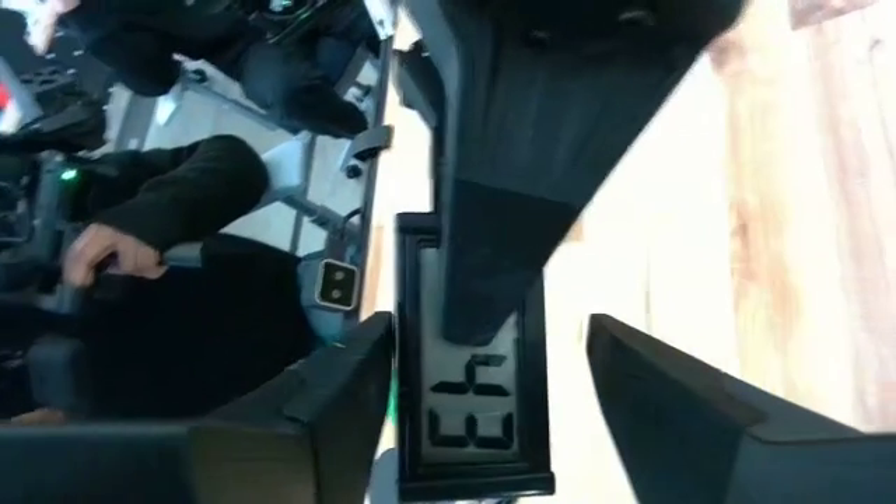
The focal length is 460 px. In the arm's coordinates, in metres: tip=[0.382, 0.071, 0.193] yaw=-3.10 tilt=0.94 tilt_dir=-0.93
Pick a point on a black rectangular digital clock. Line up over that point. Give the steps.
Black rectangular digital clock: at (469, 406)
Spot straight below the gripper: (491, 331)
Offset right in the picture: about -0.002 m
Offset up in the picture: about -0.018 m
Picture right, in the arm's axes = (cos(yaw), sin(yaw)) = (cos(-3.10), sin(-3.10)) = (-0.999, -0.042)
Picture up, in the arm's axes = (-sin(yaw), cos(yaw)) = (0.042, -0.999)
Move = offset right * picture right + offset up * picture up = -0.002 * (-0.999, -0.042) + (-0.018) * (0.042, -0.999) = (0.001, 0.018) m
Goal = tip + move = (0.382, 0.071) + (0.001, 0.018) = (0.383, 0.089) m
Length of the move = sqrt(0.001^2 + 0.018^2) = 0.018 m
Already lined up (within 0.02 m)? 0.018 < 0.02, so yes
